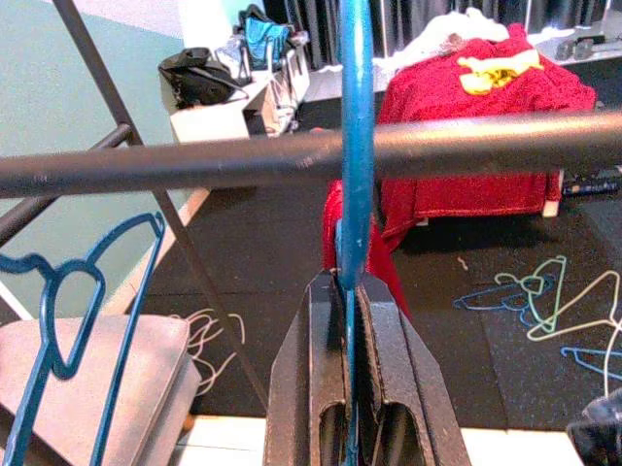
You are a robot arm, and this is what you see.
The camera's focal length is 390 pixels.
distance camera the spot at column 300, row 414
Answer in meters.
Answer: Looks like 0.066m.
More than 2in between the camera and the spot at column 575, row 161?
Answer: Yes
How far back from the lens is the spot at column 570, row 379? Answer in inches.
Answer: Estimated at 40.2in.
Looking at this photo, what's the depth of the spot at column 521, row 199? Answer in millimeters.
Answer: It's roughly 1316mm from the lens.
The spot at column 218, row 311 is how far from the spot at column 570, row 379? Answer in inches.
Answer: Around 37.2in, point to point.
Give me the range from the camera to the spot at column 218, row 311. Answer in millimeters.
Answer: Roughly 669mm from the viewpoint.
